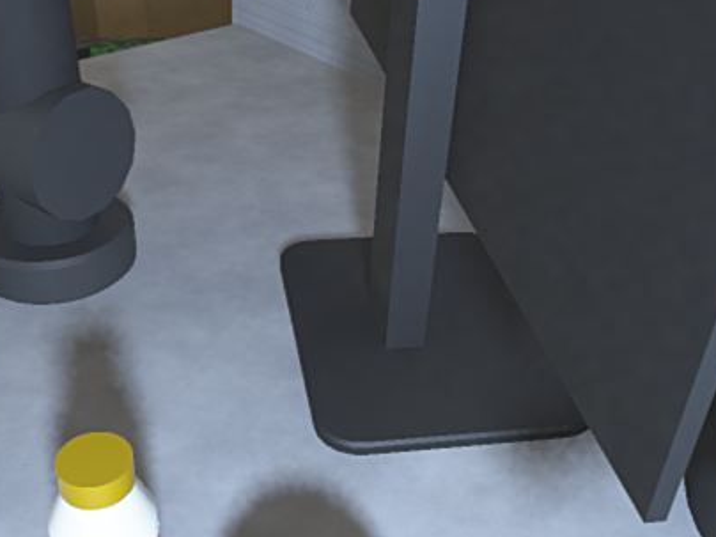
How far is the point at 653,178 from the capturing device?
0.287 m

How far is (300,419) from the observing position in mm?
521

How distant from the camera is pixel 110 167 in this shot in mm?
590

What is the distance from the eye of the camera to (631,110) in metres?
0.298

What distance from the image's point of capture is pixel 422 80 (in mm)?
468

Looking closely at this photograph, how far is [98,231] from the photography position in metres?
0.616

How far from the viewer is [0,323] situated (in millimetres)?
579

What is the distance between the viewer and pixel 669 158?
277 mm

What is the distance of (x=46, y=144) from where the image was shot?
1.759 feet
